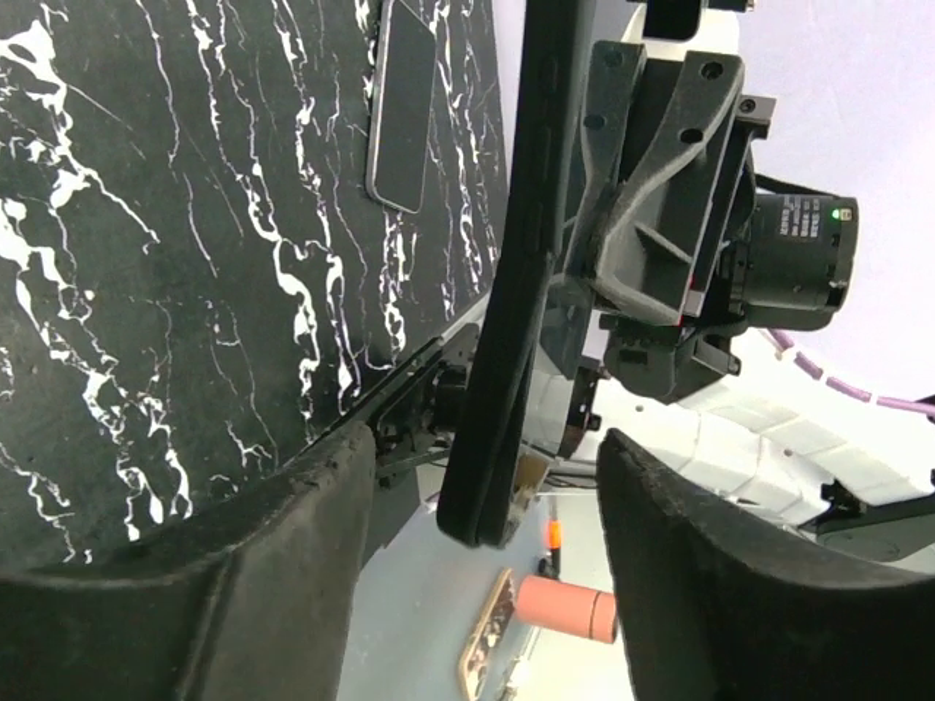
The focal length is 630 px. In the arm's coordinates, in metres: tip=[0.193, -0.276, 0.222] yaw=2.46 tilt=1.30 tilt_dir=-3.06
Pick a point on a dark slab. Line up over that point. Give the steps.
Dark slab: pixel (159, 291)
Spot straight below the gripper: (481, 431)
Error right in the image ≈ 0.092 m, ignoring height (the point only appears left of the landing spot because of the viewpoint)
Error up in the image ≈ 0.027 m
Image right, in the arm's axes = (cos(yaw), sin(yaw)) = (cos(2.46), sin(2.46)) = (-0.777, 0.630)
Image up, in the arm's axes = (-sin(yaw), cos(yaw)) = (-0.630, -0.777)
Move = error right × image right + error up × image up = 0.092 × (-0.777, 0.630) + 0.027 × (-0.630, -0.777) = (-0.088, 0.037) m
New position = tip + move = (0.193, -0.276) + (-0.088, 0.037) = (0.105, -0.239) m
Length of the move = √((-0.088)² + 0.037²) = 0.095 m
Lined up before moving (within 0.02 m)? 0.095 ≥ 0.02, so no
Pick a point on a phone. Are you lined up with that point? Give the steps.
Phone: pixel (405, 37)
Spot straight below the gripper: (481, 431)
Error right in the image ≈ 0.319 m, ignoring height (the point only appears left of the landing spot because of the viewpoint)
Error up in the image ≈ 0.213 m
Image right, in the arm's axes = (cos(yaw), sin(yaw)) = (cos(2.46), sin(2.46)) = (-0.777, 0.630)
Image up, in the arm's axes = (-sin(yaw), cos(yaw)) = (-0.630, -0.777)
Move = error right × image right + error up × image up = 0.319 × (-0.777, 0.630) + 0.213 × (-0.630, -0.777) = (-0.382, 0.035) m
New position = tip + move = (0.193, -0.276) + (-0.382, 0.035) = (-0.189, -0.241) m
Length of the move = √((-0.382)² + 0.035²) = 0.384 m
Lined up (within 0.02 m)? 0.384 ≥ 0.02, so no
